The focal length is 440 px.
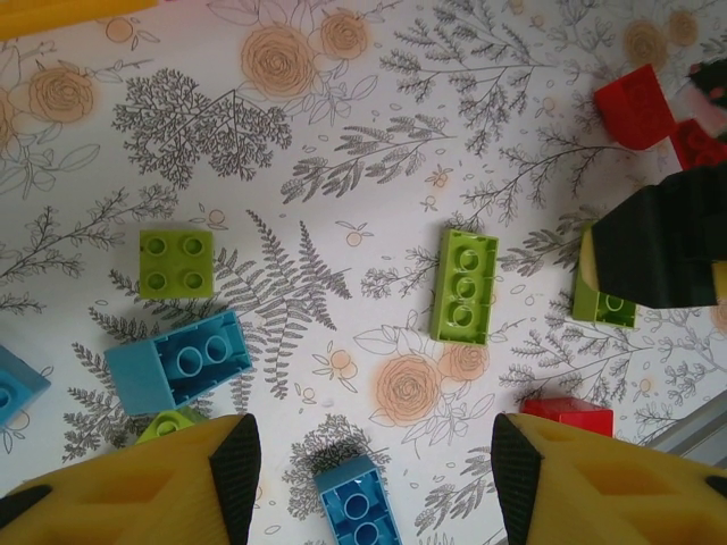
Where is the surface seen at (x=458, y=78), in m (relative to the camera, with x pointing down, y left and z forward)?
(-0.119, -0.056, 0.269)

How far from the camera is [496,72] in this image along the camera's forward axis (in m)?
0.277

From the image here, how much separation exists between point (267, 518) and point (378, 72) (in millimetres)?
253

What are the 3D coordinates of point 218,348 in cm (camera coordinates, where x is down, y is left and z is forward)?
(3.6, 7.2, 21.5)

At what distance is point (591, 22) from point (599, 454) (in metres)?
0.326

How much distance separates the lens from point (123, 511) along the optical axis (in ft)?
0.189

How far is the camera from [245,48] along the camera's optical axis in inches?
9.20

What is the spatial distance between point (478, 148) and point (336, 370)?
0.158 metres

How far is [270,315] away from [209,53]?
0.459 ft

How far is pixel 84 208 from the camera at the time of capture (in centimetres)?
21.0

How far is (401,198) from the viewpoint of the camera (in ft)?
0.840

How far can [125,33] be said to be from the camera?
0.713ft

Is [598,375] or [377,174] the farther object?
[598,375]

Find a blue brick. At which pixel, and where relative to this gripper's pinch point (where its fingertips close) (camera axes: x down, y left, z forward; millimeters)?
(358, 511), offset (86, 6, 128)

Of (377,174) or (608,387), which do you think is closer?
(377,174)

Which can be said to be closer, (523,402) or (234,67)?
(234,67)

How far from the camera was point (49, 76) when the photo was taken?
0.208 m

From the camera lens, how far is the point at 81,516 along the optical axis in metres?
0.057
